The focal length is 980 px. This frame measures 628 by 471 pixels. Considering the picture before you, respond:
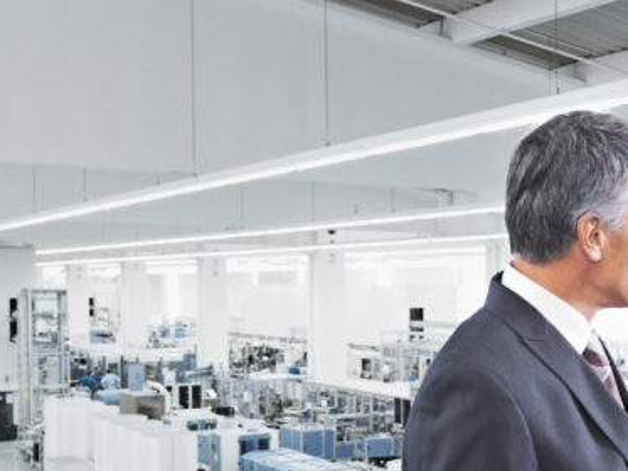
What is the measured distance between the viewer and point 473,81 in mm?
9479

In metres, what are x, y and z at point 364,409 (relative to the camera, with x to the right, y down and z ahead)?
(0.94, 3.19, 17.64)

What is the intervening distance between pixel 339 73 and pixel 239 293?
87.5ft

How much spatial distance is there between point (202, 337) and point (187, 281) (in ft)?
54.1

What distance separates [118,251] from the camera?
23.4m

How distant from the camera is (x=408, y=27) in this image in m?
9.14

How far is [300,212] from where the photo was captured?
15902mm

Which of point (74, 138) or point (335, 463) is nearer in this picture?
point (74, 138)

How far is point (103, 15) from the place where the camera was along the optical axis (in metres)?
7.65

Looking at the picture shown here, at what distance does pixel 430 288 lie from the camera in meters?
23.5

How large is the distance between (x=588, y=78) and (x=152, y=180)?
20.0 feet

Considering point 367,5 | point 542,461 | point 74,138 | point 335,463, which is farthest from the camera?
point 335,463

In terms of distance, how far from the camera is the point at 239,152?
26.9ft

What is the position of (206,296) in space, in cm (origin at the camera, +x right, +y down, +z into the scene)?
(-258, 155, 2446)

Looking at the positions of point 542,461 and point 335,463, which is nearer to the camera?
point 542,461

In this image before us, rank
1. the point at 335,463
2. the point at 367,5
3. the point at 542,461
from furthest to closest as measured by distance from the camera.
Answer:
the point at 335,463
the point at 367,5
the point at 542,461

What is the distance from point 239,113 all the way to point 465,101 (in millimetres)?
2392

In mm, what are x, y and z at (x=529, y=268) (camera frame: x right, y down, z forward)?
(243, 37, 1076)

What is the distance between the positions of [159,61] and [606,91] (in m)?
4.09

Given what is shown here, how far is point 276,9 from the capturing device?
8.43 meters

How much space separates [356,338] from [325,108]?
55.6 feet

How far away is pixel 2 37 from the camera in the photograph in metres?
7.31
